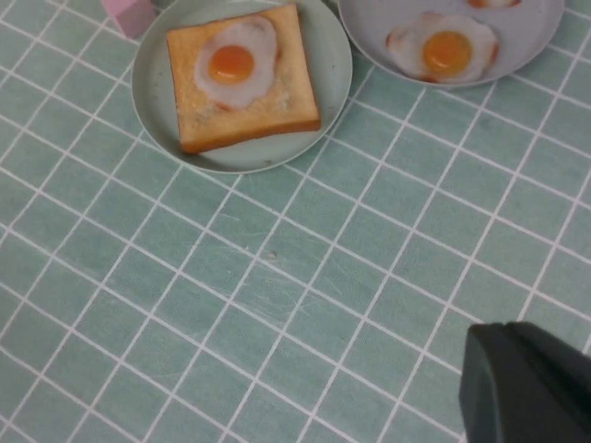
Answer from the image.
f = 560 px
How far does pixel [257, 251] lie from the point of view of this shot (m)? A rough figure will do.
about 0.45 metres
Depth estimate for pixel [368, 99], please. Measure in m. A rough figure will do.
about 0.48 metres
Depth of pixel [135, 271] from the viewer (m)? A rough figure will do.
about 0.45 metres
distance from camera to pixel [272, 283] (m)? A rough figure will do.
about 0.44 metres
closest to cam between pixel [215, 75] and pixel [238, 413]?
pixel [238, 413]
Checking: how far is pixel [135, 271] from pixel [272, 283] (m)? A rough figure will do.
about 0.11 metres
